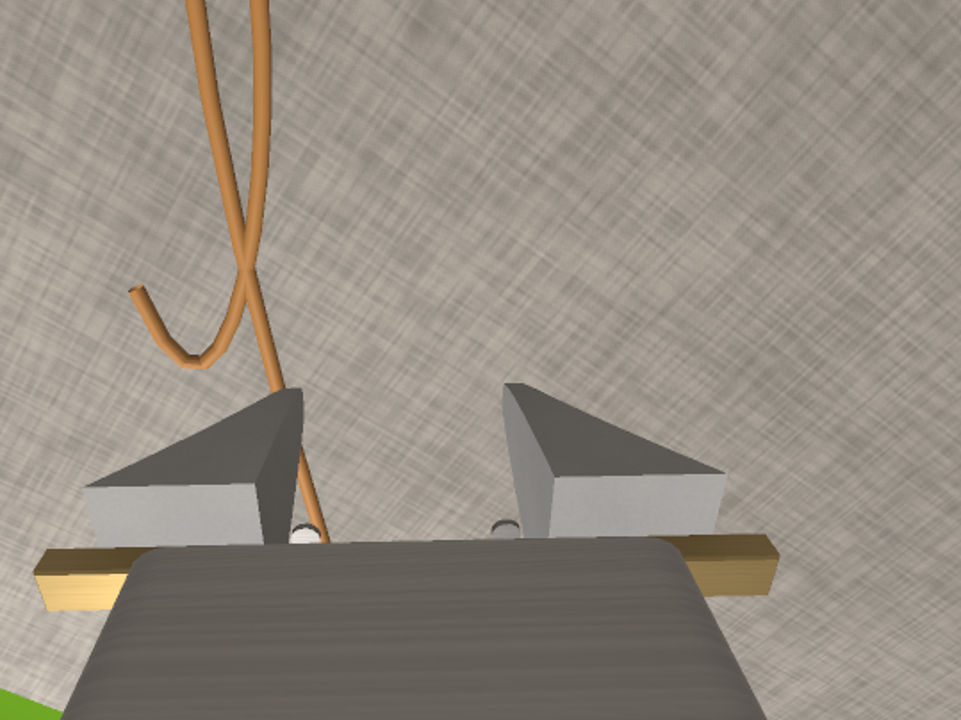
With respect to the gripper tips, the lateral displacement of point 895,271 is 0.163 m to the right.
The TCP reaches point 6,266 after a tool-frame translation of 0.130 m to the left, 0.015 m up and 0.056 m forward.
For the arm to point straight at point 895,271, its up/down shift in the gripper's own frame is 0.013 m up.
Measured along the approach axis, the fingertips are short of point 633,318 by 0.054 m.
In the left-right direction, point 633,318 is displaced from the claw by 0.079 m to the right.
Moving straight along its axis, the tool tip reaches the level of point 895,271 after 0.053 m.
